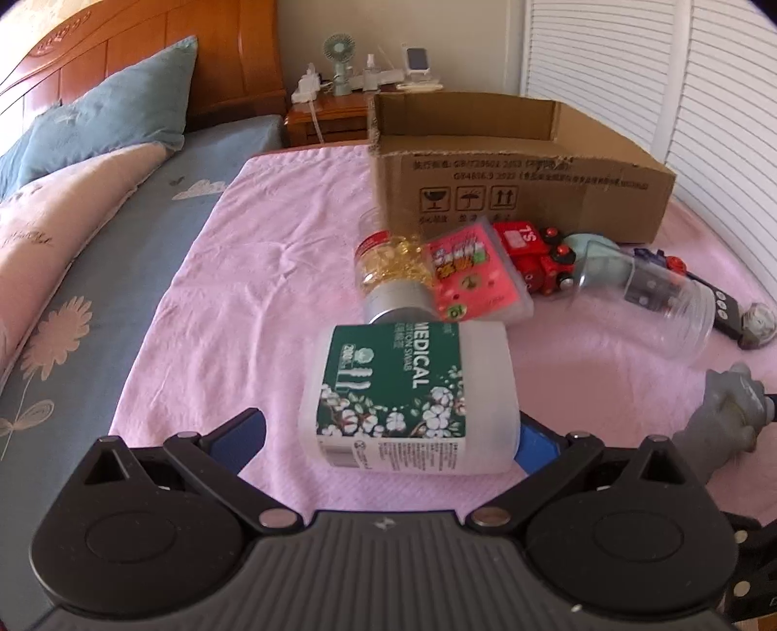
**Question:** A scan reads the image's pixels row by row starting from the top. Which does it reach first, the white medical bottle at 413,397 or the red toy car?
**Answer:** The red toy car

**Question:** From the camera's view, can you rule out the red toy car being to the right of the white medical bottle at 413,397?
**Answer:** No

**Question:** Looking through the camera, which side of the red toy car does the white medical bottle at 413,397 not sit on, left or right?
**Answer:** Right

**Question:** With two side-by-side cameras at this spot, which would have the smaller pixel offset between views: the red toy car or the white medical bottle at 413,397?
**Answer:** The red toy car

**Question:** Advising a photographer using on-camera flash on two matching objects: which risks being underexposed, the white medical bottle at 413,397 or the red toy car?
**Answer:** The red toy car

